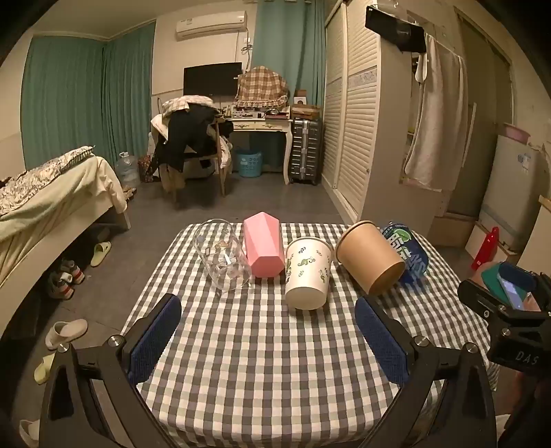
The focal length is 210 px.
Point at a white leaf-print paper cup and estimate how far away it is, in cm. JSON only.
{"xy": [308, 272], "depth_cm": 25.5}
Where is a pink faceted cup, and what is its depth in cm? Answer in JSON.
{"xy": [263, 248], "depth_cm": 30.8}
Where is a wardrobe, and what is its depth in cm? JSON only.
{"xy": [358, 114], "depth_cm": 126.1}
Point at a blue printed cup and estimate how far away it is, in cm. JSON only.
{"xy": [408, 253], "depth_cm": 27.9}
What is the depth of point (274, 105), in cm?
203.0
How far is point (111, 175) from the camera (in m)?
1.102
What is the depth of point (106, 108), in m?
2.103
